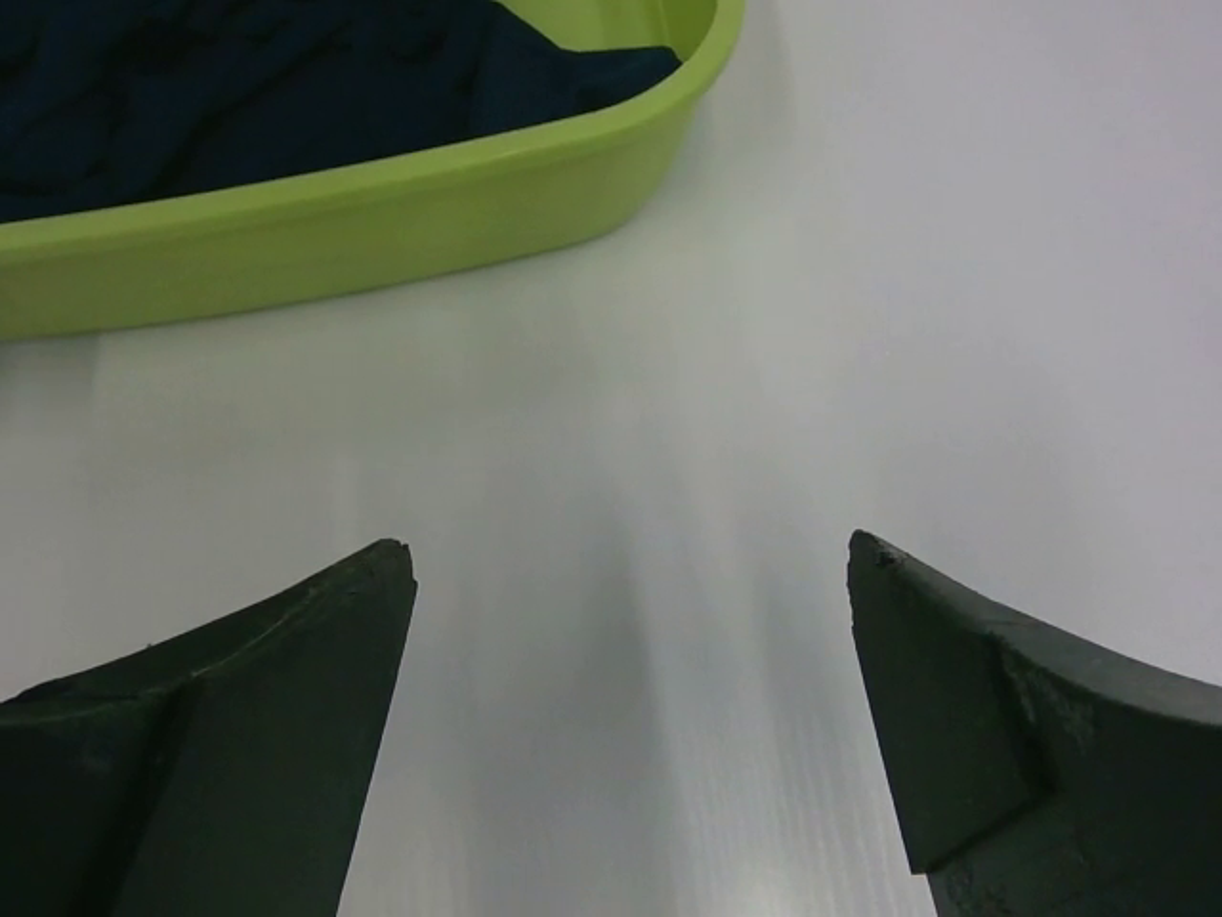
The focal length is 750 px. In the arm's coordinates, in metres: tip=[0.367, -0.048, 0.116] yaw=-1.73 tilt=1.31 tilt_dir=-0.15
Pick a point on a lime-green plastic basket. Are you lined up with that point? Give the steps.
Lime-green plastic basket: at (537, 190)
Going straight down, the gripper lands at: (640, 647)
Gap right in the image ≈ -0.029 m
Gap up in the image ≈ 0.129 m
Image right, in the arm's axes = (cos(yaw), sin(yaw)) = (cos(-1.73), sin(-1.73)) = (-0.159, -0.987)
Image up, in the arm's axes = (-sin(yaw), cos(yaw)) = (0.987, -0.159)
Move = gap right × image right + gap up × image up = -0.029 × (-0.159, -0.987) + 0.129 × (0.987, -0.159) = (0.132, 0.008) m
Target = tip + move = (0.367, -0.048) + (0.132, 0.008) = (0.499, -0.040) m
Distance to move = √(0.132² + 0.008²) = 0.132 m
Lined up (within 0.02 m)? 0.132 ≥ 0.02, so no
